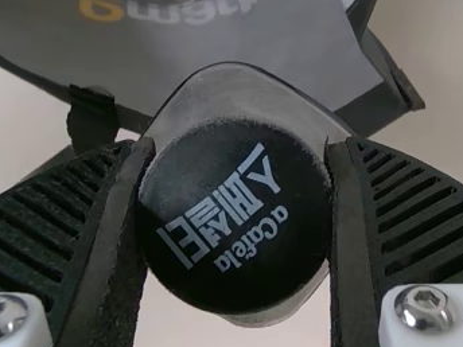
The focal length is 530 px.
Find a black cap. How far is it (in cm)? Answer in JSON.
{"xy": [234, 210], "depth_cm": 9.8}
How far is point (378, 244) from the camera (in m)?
0.08
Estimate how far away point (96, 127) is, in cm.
27.4
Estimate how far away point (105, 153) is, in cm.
10.9
